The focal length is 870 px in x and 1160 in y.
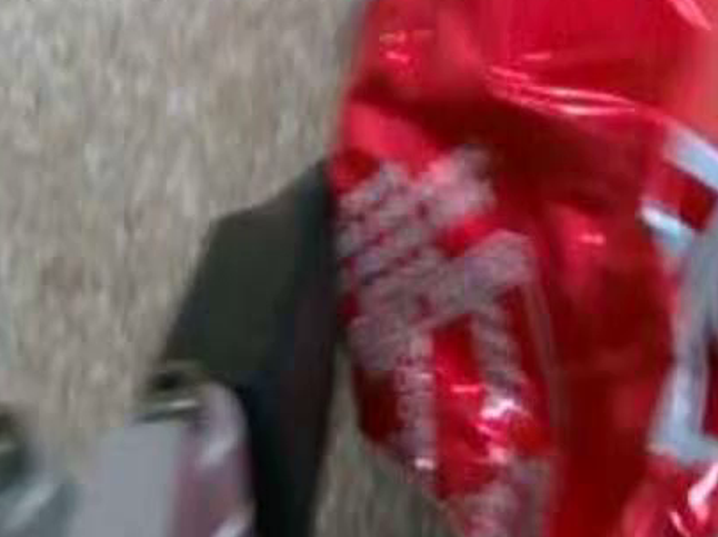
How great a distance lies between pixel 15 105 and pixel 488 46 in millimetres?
88

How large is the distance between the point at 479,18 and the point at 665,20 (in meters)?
0.022

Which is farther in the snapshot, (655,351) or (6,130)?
(6,130)

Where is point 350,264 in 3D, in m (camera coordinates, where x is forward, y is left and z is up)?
(0.110, 0.001, 0.000)

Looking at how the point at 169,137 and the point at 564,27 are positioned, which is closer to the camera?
the point at 564,27

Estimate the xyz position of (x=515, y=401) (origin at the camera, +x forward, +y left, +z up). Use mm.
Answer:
(103, -19, -12)

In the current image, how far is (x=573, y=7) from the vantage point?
0.100 m

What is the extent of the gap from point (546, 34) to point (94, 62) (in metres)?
0.084

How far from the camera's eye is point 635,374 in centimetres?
9.7

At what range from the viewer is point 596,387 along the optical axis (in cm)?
9.9

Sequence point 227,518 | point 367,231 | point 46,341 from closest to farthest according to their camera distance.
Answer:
point 227,518 < point 367,231 < point 46,341

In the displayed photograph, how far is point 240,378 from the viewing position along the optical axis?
0.084 m

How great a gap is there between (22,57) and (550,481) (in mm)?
105

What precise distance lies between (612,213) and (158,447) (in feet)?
0.172

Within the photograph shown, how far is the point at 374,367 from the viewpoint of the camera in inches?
4.34

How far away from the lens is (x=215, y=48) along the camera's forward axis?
149mm

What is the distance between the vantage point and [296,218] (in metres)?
0.104

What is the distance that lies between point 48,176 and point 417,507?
0.238 ft

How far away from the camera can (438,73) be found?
102 millimetres

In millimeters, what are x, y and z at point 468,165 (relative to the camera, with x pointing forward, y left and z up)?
(101, -13, 9)

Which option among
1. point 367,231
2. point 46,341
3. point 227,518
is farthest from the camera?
point 46,341

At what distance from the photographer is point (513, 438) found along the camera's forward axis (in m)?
0.103
